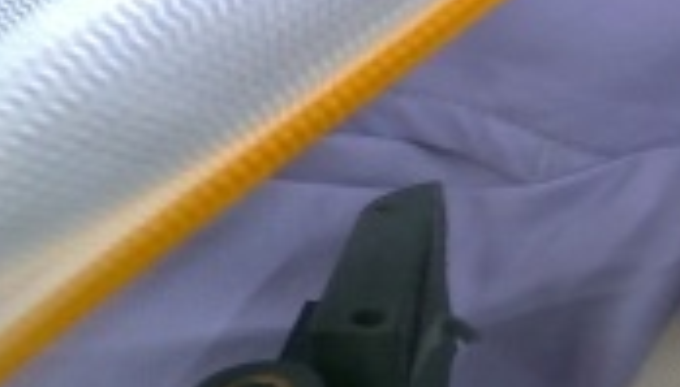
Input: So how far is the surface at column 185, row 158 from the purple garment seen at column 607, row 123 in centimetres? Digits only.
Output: 9.1
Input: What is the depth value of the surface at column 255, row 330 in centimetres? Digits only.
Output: 14.5
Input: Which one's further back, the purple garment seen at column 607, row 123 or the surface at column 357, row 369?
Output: purple garment seen at column 607, row 123
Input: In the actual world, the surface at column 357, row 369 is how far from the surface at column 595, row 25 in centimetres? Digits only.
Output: 10.8
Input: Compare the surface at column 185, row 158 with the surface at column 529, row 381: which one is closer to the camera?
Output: surface at column 185, row 158
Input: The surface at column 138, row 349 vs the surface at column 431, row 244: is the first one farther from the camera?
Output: Yes
